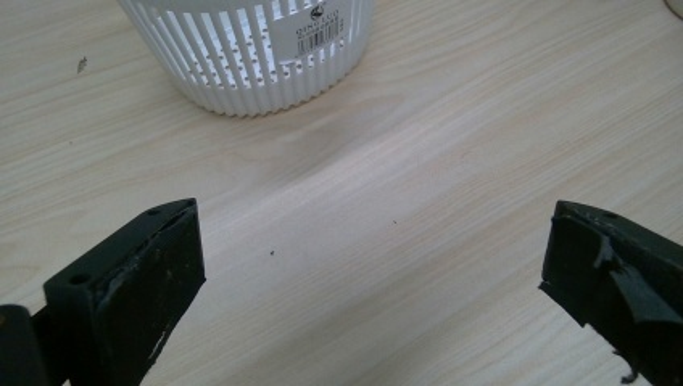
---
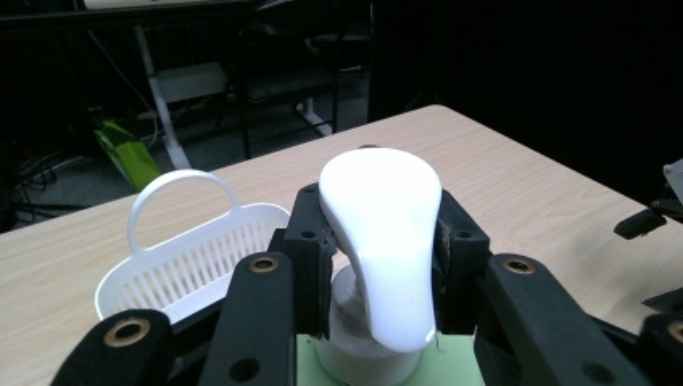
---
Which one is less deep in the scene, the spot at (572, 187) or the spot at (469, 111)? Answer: the spot at (572, 187)
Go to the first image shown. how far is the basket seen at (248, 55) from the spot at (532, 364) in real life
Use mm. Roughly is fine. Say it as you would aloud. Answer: two hundred twelve millimetres
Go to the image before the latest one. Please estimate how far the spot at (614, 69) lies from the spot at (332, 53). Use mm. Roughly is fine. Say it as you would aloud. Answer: two hundred ten millimetres
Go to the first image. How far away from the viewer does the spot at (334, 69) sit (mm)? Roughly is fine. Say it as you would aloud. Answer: two hundred twenty-seven millimetres
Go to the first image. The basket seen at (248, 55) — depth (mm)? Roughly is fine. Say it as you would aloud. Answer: one hundred eighty-four millimetres
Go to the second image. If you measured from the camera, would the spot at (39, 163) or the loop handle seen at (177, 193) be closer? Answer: the loop handle seen at (177, 193)
